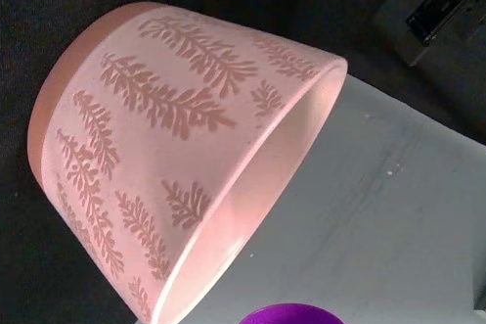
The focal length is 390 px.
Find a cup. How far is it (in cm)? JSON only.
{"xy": [175, 120], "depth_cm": 11.0}
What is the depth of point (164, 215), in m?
0.107
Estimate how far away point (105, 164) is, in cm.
11.5
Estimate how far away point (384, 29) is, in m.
0.771
